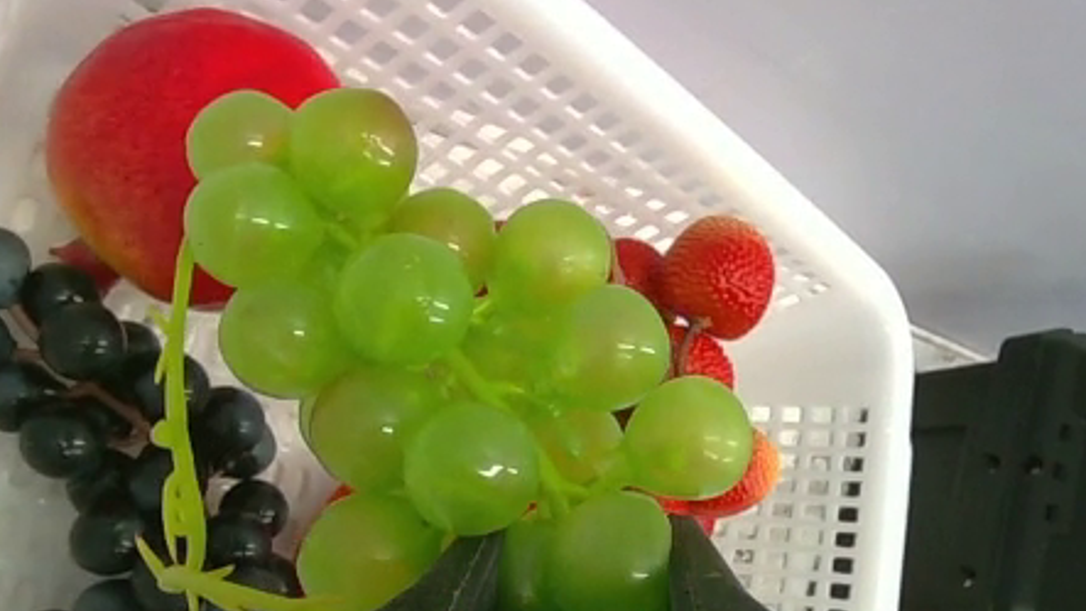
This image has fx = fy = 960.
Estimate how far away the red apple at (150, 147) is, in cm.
22.2
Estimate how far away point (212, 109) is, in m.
0.158
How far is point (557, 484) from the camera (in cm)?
14.3
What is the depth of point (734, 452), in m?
0.143
